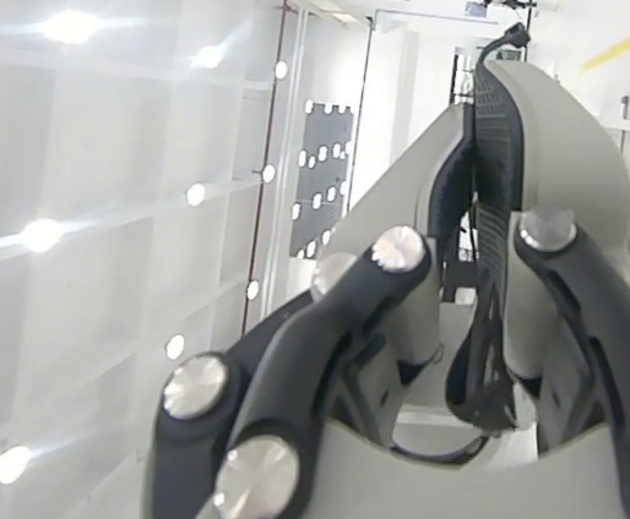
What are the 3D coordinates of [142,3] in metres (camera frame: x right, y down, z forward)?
(-1.899, -2.842, 6.232)

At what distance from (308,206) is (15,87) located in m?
4.146

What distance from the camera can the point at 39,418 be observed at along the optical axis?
6.357m

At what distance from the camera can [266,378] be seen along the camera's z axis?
81mm

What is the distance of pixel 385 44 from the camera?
25.464 feet

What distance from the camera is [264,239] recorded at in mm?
8674

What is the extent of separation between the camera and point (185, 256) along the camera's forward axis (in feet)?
24.681

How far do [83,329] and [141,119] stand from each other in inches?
84.06

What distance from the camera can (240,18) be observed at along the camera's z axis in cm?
756.8

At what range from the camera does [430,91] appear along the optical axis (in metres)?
7.718

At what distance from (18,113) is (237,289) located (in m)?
3.703

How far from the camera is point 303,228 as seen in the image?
8.728 m

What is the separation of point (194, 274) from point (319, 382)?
25.577ft

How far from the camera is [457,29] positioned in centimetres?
724.8

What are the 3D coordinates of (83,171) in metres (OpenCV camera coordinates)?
(-2.165, -0.951, 6.137)

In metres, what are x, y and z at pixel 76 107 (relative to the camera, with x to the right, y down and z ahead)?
(-2.227, -1.541, 5.892)
